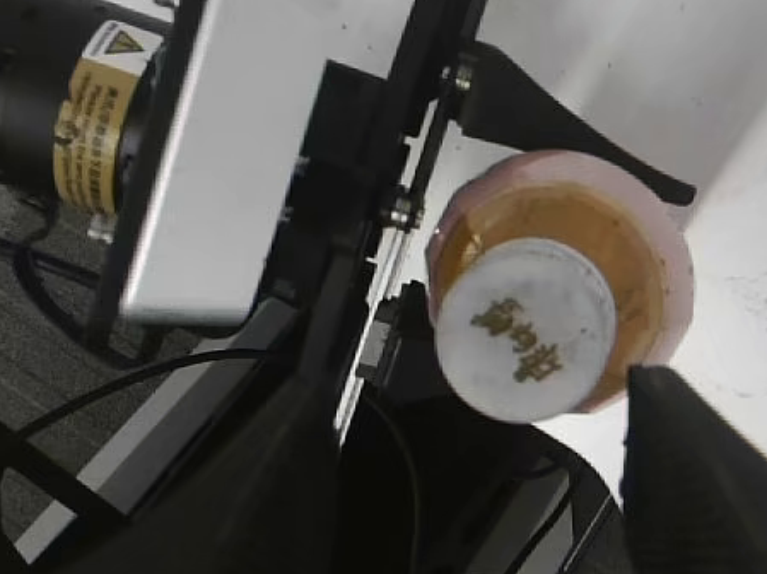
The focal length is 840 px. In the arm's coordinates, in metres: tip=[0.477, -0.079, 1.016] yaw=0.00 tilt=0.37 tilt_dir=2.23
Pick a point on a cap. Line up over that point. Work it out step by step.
Cap: at (523, 327)
Where the gripper would land: (508, 390)
Error right in the image ≈ 0.003 m
Error up in the image ≈ 0.011 m
Image right, in the arm's axes = (cos(yaw), sin(yaw)) = (cos(0.00), sin(0.00)) = (1.000, 0.000)
Image up, in the arm's axes = (-sin(yaw), cos(yaw)) = (0.000, 1.000)
Move = error right * image right + error up * image up = 0.003 * (1.000, 0.000) + 0.011 * (0.000, 1.000) = (0.003, 0.011) m
New position = tip + move = (0.477, -0.079) + (0.003, 0.011) = (0.480, -0.068) m
Distance to move = sqrt(0.003^2 + 0.011^2) = 0.011 m
Lined up before moving (within 0.02 m)? 0.011 < 0.02, so yes
